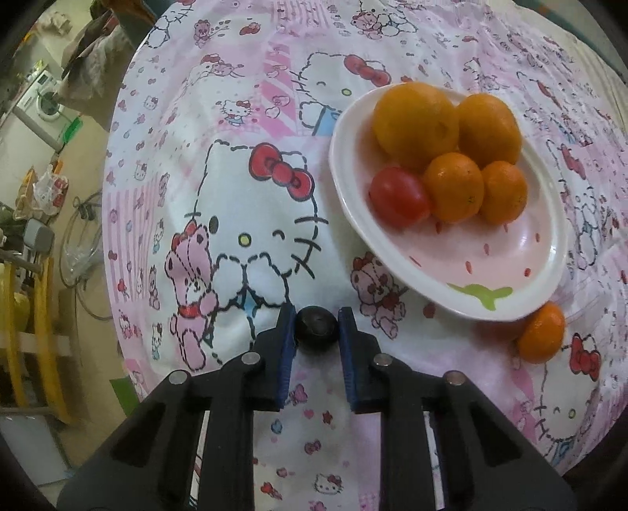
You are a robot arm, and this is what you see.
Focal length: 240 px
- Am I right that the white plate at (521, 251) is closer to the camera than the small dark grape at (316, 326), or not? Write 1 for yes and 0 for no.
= 0
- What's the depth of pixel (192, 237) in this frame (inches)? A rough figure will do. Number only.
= 5
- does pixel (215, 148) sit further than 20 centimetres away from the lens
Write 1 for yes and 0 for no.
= 0
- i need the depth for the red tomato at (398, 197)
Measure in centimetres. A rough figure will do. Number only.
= 12
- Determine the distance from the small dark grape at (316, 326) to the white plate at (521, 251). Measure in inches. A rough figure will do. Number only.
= 6
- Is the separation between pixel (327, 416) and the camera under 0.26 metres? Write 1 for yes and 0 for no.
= 1
